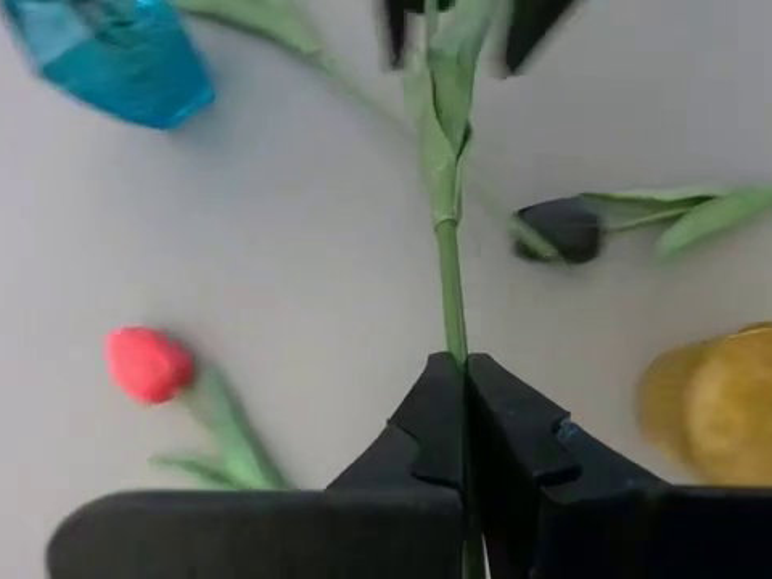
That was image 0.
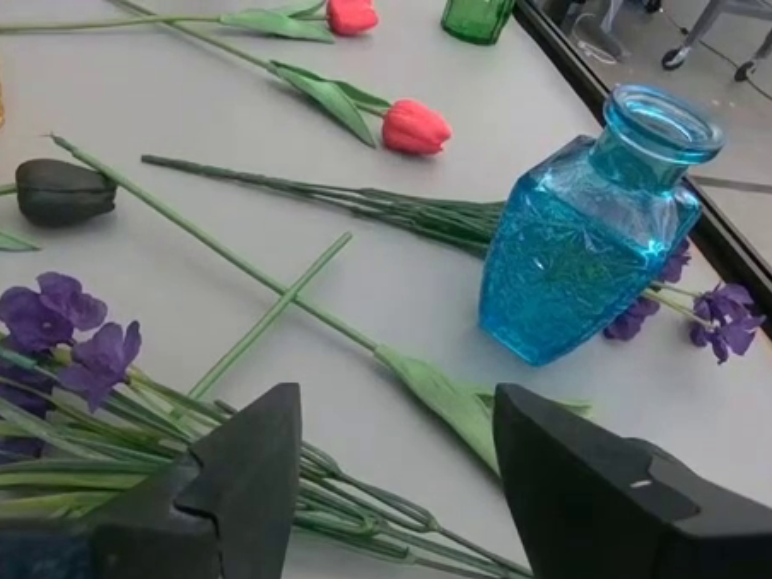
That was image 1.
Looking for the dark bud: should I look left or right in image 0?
Right.
